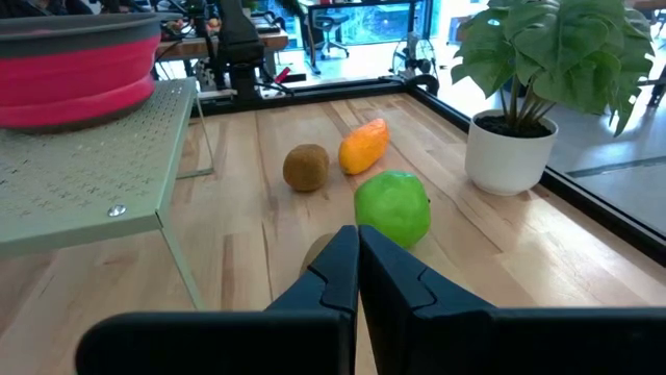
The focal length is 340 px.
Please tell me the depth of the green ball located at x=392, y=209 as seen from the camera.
I'd say 30.8 cm.

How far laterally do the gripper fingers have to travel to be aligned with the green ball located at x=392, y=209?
About 4.6 cm to the right.

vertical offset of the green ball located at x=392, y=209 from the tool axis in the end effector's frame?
It's 7.3 cm down.

